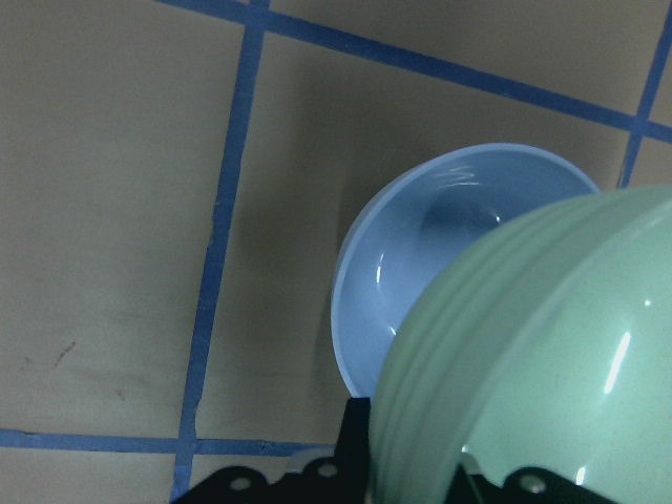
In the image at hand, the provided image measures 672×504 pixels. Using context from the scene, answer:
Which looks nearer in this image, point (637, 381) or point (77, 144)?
point (637, 381)

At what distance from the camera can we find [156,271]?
0.273 meters

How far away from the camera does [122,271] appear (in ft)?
0.883

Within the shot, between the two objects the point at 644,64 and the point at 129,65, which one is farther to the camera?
the point at 644,64

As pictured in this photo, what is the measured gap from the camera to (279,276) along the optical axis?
0.290m

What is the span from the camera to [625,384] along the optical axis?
0.176 m

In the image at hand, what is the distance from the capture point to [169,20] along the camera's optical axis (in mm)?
241

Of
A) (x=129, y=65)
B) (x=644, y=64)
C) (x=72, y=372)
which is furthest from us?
(x=644, y=64)

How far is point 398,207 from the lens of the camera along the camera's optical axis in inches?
10.88

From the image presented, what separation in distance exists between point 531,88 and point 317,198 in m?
0.145

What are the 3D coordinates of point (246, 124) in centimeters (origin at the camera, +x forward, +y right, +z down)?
(26.3, -5.3, -6.8)

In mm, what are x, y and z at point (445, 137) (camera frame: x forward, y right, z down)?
(290, 60, -67)

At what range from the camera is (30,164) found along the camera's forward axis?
244 mm

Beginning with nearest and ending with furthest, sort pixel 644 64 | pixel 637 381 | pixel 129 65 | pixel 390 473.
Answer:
pixel 390 473 < pixel 637 381 < pixel 129 65 < pixel 644 64

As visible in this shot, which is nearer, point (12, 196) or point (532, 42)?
point (12, 196)

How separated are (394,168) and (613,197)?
181 mm

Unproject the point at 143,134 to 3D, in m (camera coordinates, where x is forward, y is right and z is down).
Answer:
(0.253, -0.104, -0.060)

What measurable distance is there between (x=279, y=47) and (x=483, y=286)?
19.6 centimetres

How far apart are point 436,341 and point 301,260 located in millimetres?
184

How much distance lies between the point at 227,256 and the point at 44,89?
12.1 centimetres

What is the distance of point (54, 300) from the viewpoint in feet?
0.870

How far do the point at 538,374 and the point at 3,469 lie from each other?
0.986 ft

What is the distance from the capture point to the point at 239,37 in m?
0.251
